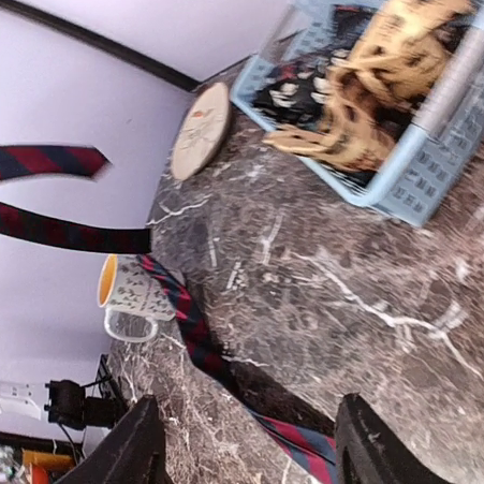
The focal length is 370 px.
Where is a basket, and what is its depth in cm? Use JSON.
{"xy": [407, 189], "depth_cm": 23.6}
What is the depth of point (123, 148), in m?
0.829
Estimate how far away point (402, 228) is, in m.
0.288
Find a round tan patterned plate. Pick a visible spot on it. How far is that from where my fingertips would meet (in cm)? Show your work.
Where the fingertips would meet: at (249, 413), depth ≈ 9.4 cm
Round tan patterned plate: at (207, 121), depth ≈ 68.2 cm
Ahead = object depth - fingertip depth = 68.2 - 9.4 = 58.8 cm
Right of the fingertips ≈ -7.9 cm
Down from the fingertips ≈ -25.3 cm
Straight-line distance = sqrt(ahead^2 + right^2 + down^2) = sqrt(58.8^2 + (-7.9)^2 + (-25.3)^2) = 64.5 cm
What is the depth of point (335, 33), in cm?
41.6
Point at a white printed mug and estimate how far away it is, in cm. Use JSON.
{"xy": [128, 291], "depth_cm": 50.5}
